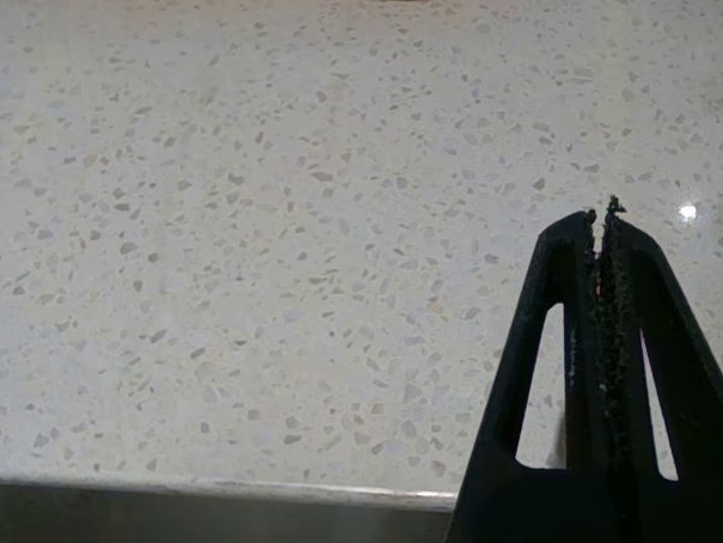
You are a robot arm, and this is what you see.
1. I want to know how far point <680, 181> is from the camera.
216 mm
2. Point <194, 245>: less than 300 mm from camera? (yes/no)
yes
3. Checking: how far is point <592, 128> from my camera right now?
231 mm
